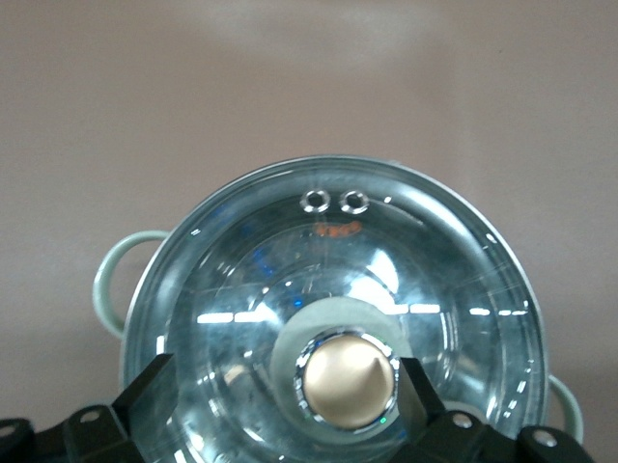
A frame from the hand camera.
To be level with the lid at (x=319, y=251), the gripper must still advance 6 centimeters.
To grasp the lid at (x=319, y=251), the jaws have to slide right.
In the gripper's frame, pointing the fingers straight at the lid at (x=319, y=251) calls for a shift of 1 centimeter to the right and 5 centimeters up.
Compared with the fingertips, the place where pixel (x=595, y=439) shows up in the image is lower.
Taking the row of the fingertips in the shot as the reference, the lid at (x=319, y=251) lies above it.
